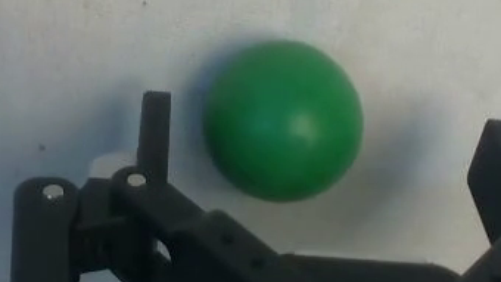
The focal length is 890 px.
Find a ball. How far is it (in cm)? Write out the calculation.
Position in the image: (282, 118)
Edge pixels: (282, 42), (282, 200)
Size in pixels = 200 − 42 = 158 px
Real size ≈ 4.2 cm
Depth = focal length × real size / size in pixels = 890 × 4.2 / 158 = 23.7 cm
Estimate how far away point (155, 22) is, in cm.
24.8
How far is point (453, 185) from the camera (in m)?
0.287
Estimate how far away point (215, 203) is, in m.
0.284
